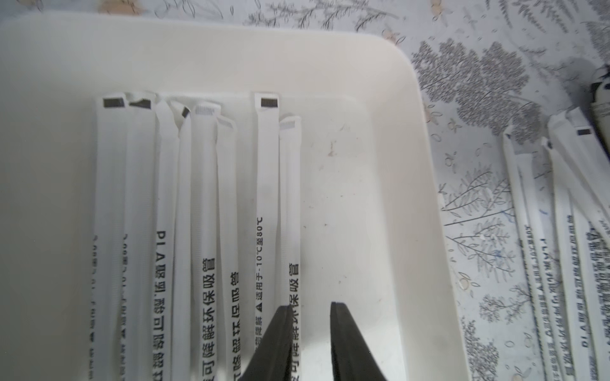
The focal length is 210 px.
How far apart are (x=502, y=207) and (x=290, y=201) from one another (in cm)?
16.3

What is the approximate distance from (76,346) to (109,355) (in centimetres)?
1.9

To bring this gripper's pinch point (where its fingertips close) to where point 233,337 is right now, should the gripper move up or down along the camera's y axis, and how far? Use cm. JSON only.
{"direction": "down", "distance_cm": 1.9}

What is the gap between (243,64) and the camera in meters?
0.113

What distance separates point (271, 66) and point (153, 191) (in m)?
0.088

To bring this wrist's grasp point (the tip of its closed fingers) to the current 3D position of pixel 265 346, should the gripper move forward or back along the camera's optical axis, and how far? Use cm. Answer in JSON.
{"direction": "back", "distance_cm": 2.6}

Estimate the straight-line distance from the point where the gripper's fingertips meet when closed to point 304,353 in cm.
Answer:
3.8

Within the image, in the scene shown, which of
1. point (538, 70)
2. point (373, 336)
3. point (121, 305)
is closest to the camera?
point (121, 305)

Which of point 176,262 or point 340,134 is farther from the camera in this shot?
point 340,134

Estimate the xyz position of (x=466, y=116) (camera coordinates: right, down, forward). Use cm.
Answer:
(12.5, -5.6, 16.9)

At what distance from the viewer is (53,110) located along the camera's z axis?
104 mm

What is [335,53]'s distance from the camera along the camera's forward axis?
117 millimetres

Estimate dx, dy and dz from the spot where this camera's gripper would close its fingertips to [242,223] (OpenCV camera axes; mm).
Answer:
(-36, -34, 23)

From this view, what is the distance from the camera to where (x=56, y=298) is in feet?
0.331

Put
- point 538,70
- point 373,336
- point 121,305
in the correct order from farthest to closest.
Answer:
point 538,70 > point 373,336 > point 121,305

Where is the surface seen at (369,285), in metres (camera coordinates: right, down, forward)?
(0.037, 0.053, 0.129)

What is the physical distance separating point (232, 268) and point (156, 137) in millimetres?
77

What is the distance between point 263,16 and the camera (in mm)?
144

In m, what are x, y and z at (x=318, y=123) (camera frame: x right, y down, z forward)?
(0.007, -0.040, 0.137)

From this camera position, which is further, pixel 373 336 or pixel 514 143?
pixel 514 143

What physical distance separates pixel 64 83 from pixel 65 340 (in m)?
0.113

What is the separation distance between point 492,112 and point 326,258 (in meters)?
0.177

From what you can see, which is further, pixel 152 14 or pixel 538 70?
pixel 538 70

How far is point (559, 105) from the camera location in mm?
193

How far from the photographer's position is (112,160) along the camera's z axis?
0.357ft

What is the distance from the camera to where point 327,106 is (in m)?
0.139

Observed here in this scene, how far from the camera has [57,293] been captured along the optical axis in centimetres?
10.1
